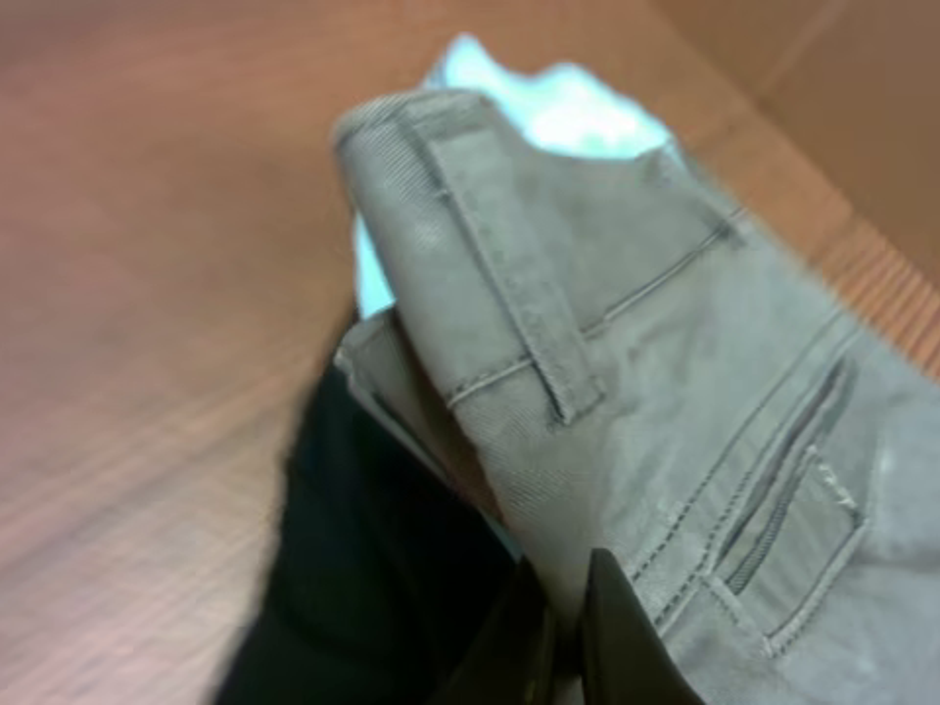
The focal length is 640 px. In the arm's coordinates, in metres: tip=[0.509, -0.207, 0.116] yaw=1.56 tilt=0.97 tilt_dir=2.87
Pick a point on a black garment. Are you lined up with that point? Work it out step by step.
Black garment: pixel (367, 570)
Where the gripper would land, going straight down: (435, 632)
Gap right in the image ~ -0.021 m
Gap up in the image ~ 0.017 m
Image right, in the arm's axes = (cos(yaw), sin(yaw)) = (cos(1.56), sin(1.56)) = (0.011, 1.000)
Image up, in the arm's axes = (-sin(yaw), cos(yaw)) = (-1.000, 0.011)
Move = gap right * image right + gap up * image up = -0.021 * (0.011, 1.000) + 0.017 * (-1.000, 0.011) = (-0.017, -0.021) m
Target = tip + move = (0.509, -0.207) + (-0.017, -0.021) = (0.492, -0.228) m
Distance to move = sqrt((-0.017)**2 + (-0.021)**2) = 0.027 m
Lined up (within 0.02 m)? 0.027 >= 0.02, so no
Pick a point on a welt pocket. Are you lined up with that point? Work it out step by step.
Welt pocket: pixel (788, 492)
Where the gripper would land, going straight down: (435, 632)
Gap right in the image ~ 0.109 m
Gap up in the image ~ 0.045 m
Image right, in the arm's axes = (cos(yaw), sin(yaw)) = (cos(1.56), sin(1.56)) = (0.011, 1.000)
Image up, in the arm's axes = (-sin(yaw), cos(yaw)) = (-1.000, 0.011)
Move = gap right * image right + gap up * image up = 0.109 * (0.011, 1.000) + 0.045 * (-1.000, 0.011) = (-0.044, 0.109) m
Target = tip + move = (0.509, -0.207) + (-0.044, 0.109) = (0.465, -0.098) m
Distance to move = sqrt((-0.044)**2 + 0.109**2) = 0.118 m
Lined up (within 0.02 m)? 0.118 >= 0.02, so no
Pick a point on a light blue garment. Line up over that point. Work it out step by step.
Light blue garment: pixel (535, 106)
Where the gripper would land, going straight down: (435, 632)
Gap right in the image ~ 0.022 m
Gap up in the image ~ 0.226 m
Image right, in the arm's axes = (cos(yaw), sin(yaw)) = (cos(1.56), sin(1.56)) = (0.011, 1.000)
Image up, in the arm's axes = (-sin(yaw), cos(yaw)) = (-1.000, 0.011)
Move = gap right * image right + gap up * image up = 0.022 * (0.011, 1.000) + 0.226 * (-1.000, 0.011) = (-0.226, 0.024) m
Target = tip + move = (0.509, -0.207) + (-0.226, 0.024) = (0.283, -0.183) m
Distance to move = sqrt((-0.226)**2 + 0.024**2) = 0.227 m
Lined up before moving (within 0.02 m)? 0.227 >= 0.02, so no
